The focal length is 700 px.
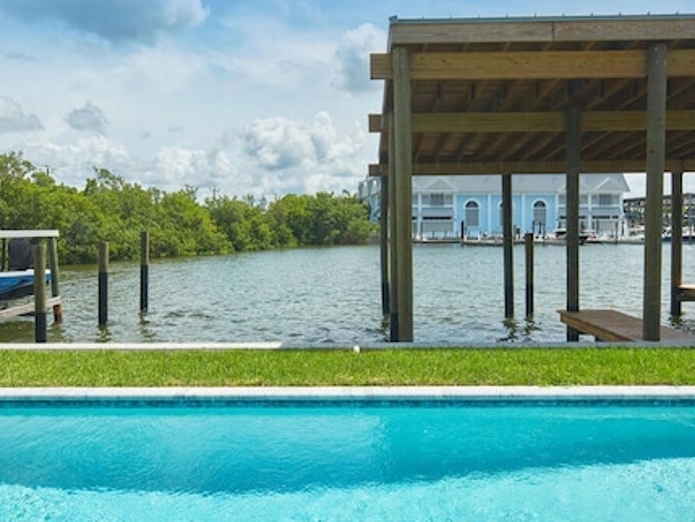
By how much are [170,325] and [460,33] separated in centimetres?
1108

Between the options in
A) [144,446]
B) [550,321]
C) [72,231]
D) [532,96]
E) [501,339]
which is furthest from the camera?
[72,231]

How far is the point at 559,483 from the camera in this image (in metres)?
5.06

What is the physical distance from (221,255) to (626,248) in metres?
39.2

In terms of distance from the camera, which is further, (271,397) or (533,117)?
(533,117)

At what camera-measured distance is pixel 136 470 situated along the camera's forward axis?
533 centimetres

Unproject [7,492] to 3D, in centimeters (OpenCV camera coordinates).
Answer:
(-247, 168, 503)

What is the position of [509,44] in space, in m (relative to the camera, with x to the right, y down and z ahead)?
(2.00, -2.66, 8.80)

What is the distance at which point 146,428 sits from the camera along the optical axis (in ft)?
19.7

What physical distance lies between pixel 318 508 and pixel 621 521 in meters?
2.00

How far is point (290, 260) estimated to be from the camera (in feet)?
173

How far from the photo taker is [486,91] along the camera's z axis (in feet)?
34.5

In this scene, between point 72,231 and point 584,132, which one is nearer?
point 584,132

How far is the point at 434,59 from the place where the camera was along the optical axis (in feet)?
28.0

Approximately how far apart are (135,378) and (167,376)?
31 centimetres

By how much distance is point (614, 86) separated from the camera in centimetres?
1008

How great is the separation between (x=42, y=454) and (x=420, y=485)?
120 inches

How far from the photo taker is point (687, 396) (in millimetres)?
6033

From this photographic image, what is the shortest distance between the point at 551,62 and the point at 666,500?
5542 millimetres

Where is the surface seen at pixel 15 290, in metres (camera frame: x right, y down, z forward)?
(-7.93, 0.73, 16.86)

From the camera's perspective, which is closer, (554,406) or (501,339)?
(554,406)

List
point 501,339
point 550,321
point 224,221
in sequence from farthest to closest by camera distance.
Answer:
1. point 224,221
2. point 550,321
3. point 501,339

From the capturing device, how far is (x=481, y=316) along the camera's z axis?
17298 mm
